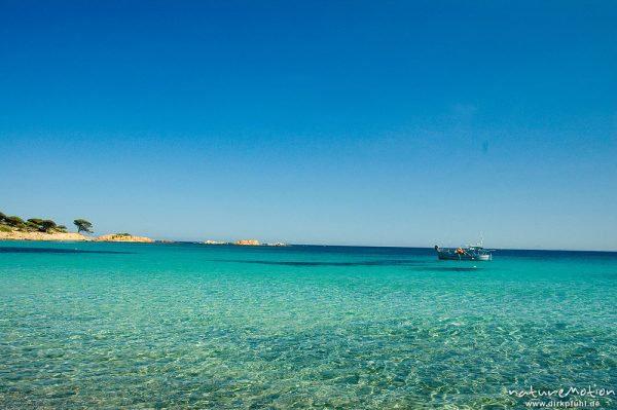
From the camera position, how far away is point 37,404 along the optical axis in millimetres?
7855

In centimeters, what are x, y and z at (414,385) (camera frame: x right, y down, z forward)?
(245, 417, 948)

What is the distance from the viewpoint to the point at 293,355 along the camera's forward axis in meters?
11.8

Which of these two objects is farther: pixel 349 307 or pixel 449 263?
pixel 449 263

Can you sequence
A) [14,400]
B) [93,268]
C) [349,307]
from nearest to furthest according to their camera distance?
[14,400] < [349,307] < [93,268]

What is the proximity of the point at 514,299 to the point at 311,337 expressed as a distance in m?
16.6

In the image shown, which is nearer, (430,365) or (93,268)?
(430,365)

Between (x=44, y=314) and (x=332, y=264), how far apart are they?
49.3 metres

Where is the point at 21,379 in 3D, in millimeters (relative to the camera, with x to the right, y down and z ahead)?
(-6355, 3865, 9109)

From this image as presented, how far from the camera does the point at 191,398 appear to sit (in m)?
8.46

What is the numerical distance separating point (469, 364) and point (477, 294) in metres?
17.6

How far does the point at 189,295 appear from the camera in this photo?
24078 mm

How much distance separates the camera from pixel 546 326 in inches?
652

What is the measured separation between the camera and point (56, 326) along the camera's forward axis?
14602mm

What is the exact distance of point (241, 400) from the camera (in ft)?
27.7

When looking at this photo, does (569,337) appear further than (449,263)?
No

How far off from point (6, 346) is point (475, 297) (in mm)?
23592

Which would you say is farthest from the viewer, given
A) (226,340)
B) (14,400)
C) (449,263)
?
(449,263)

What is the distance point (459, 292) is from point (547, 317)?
9.57 m

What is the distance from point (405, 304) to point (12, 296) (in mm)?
20348

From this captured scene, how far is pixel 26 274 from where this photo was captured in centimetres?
3197

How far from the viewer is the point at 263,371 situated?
10.3m

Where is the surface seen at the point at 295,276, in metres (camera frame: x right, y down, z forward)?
(-1.20, 6.74, 38.59)
